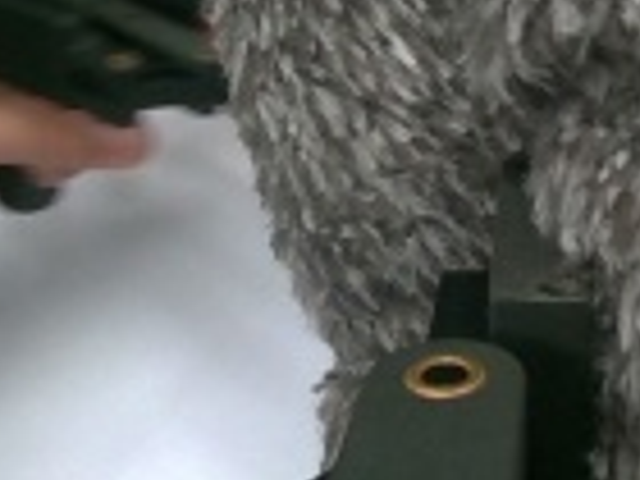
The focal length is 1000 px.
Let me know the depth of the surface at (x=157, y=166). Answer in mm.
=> Its depth is about 420 mm.
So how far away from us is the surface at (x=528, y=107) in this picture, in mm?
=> Roughly 88 mm from the viewpoint.
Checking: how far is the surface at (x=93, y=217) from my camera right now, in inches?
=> About 16.6 in from the camera.
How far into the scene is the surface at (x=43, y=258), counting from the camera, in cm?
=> Its depth is about 42.4 cm.
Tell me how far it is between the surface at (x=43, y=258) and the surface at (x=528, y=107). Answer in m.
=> Around 0.358 m, point to point.
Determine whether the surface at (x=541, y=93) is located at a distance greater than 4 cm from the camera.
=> Yep.
